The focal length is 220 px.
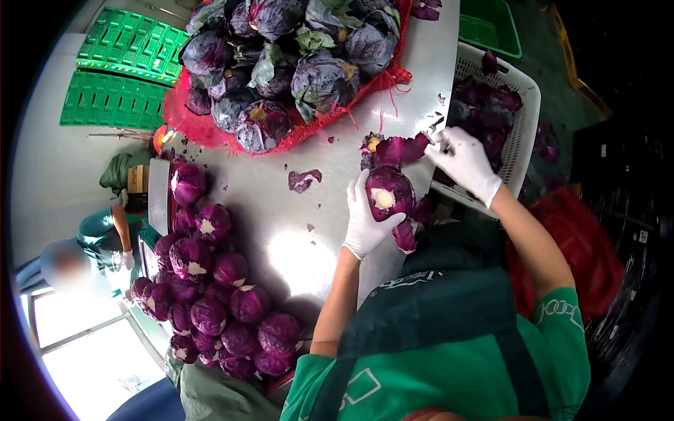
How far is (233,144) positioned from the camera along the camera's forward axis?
50.9cm

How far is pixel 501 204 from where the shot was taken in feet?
0.884

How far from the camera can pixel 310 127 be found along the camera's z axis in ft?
1.409

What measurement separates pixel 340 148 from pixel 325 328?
0.379 m

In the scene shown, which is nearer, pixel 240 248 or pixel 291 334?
pixel 291 334

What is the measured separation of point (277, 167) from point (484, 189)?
46.7 cm

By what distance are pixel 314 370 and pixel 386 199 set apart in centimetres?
30.1

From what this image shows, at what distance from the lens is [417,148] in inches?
16.19

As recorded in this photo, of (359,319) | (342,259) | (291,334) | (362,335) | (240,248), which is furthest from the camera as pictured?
(240,248)

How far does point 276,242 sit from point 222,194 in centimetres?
23.9

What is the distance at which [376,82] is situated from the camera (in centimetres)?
39.5

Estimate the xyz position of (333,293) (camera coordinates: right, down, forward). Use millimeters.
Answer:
(-16, 141, 356)

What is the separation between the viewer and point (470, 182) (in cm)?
28.5

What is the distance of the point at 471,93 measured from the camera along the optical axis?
68.3 centimetres

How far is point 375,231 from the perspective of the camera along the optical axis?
0.346 m

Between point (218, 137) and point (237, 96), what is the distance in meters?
0.154

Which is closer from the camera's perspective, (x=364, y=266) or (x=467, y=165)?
(x=467, y=165)

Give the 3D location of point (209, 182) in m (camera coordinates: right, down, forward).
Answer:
(-0.432, -0.096, 0.604)

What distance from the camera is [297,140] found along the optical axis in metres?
0.453

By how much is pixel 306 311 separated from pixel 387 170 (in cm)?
43.2

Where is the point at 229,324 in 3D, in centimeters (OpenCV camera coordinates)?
(-29.8, 29.3, 45.6)

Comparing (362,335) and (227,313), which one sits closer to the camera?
(362,335)

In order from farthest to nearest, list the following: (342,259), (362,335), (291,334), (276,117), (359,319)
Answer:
(291,334) > (276,117) > (342,259) > (359,319) > (362,335)
